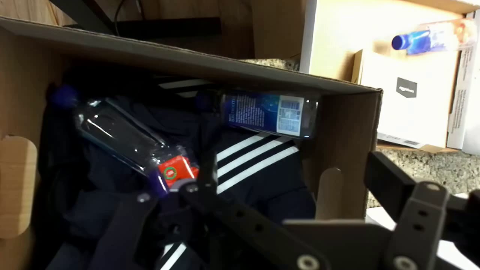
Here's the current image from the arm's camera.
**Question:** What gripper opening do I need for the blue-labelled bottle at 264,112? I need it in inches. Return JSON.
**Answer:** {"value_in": 2.1}

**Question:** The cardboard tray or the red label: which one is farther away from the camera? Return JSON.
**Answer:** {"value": "cardboard tray"}

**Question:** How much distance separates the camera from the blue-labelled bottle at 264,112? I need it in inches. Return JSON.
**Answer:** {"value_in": 14.4}

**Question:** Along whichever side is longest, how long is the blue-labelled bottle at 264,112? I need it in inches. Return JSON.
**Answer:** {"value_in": 6.7}

